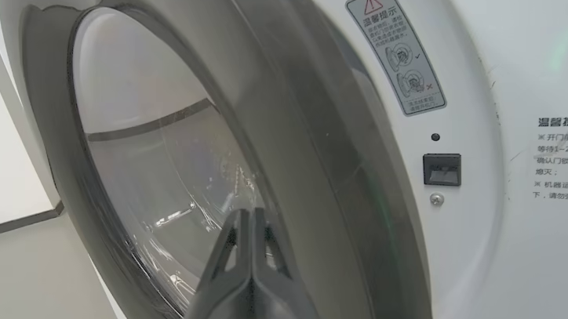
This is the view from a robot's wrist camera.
camera depth of the point at (40, 306)	103 cm
distance from camera to the point at (464, 4)	23 cm
depth reading for the point at (562, 164)	23 cm
distance from camera to the point at (519, 200)	25 cm
